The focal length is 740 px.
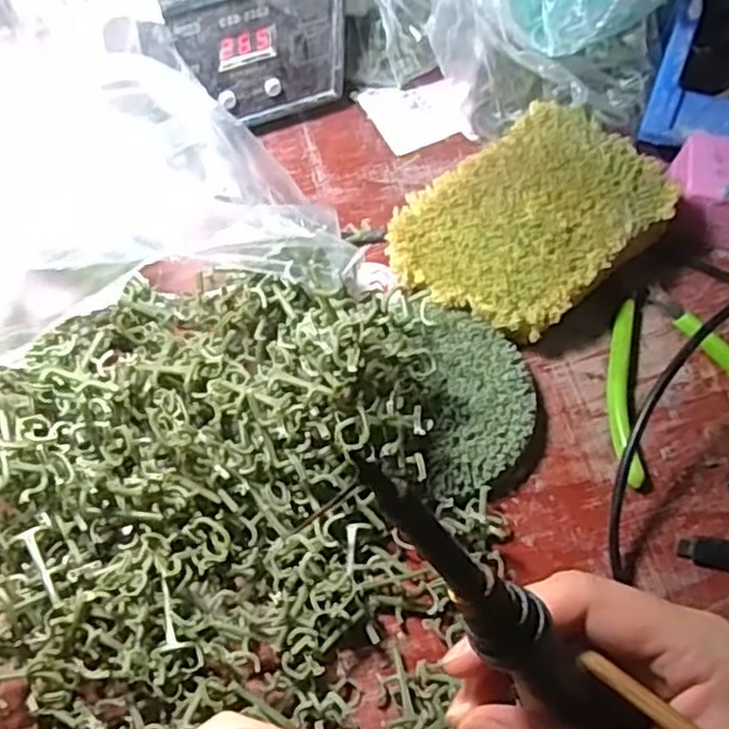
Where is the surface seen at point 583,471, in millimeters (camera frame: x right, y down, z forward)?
(109, 56, 376)

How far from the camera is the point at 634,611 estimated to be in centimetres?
22.1

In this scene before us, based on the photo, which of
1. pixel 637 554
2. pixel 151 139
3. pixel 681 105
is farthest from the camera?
pixel 681 105

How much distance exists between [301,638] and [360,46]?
1.147 ft

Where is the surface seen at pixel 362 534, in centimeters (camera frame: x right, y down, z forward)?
(-0.1, 7.9, 33.0)

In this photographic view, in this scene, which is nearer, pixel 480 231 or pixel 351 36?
pixel 480 231

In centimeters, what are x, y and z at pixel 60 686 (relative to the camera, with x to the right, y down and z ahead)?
(-12.1, 12.9, 27.2)

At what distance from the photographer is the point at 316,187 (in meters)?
0.45

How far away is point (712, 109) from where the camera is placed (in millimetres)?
454

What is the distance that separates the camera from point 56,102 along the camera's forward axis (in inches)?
14.69

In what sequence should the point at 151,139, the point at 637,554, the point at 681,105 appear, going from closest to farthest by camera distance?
1. the point at 637,554
2. the point at 151,139
3. the point at 681,105

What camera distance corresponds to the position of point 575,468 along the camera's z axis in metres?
0.38

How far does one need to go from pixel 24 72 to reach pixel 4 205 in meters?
0.06

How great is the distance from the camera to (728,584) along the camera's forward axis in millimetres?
354

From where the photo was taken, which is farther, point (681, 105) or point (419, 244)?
point (681, 105)

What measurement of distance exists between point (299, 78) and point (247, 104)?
3.3cm

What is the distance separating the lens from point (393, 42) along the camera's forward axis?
46.9cm

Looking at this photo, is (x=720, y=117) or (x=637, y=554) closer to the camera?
(x=637, y=554)

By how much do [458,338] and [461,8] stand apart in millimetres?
182

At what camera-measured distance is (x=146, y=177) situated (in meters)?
0.40

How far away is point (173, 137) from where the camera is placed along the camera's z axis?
39.5 centimetres

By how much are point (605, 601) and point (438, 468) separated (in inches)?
5.25

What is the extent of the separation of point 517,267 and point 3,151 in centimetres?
26.2
